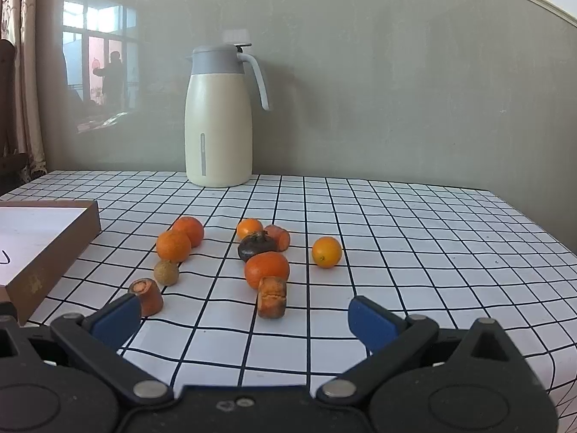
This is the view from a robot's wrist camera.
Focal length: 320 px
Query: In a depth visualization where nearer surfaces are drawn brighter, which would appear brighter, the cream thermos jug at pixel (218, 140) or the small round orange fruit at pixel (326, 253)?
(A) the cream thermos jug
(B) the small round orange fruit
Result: (B)
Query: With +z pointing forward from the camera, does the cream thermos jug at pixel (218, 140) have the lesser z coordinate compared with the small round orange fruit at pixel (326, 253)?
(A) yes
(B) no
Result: (B)
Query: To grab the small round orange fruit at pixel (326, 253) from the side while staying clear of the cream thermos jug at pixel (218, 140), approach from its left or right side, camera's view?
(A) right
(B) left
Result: (A)
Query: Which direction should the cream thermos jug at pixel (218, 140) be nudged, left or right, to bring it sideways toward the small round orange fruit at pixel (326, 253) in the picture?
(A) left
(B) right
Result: (B)
